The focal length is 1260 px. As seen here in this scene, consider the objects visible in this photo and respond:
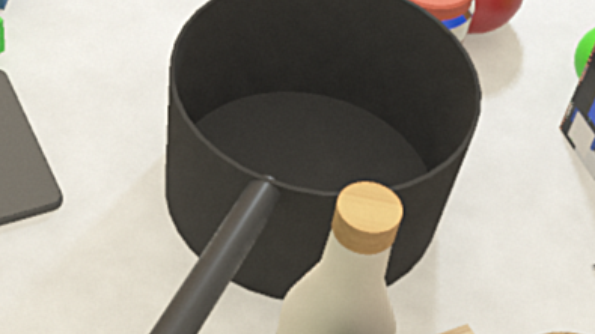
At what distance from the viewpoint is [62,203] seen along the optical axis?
0.86m

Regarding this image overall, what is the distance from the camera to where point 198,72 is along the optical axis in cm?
87.9

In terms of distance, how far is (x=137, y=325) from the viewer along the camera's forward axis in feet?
2.63

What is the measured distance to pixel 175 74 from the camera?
824mm

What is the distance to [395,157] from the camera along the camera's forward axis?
92.3 cm

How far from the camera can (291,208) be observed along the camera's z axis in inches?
29.78

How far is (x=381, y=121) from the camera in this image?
37.21 inches
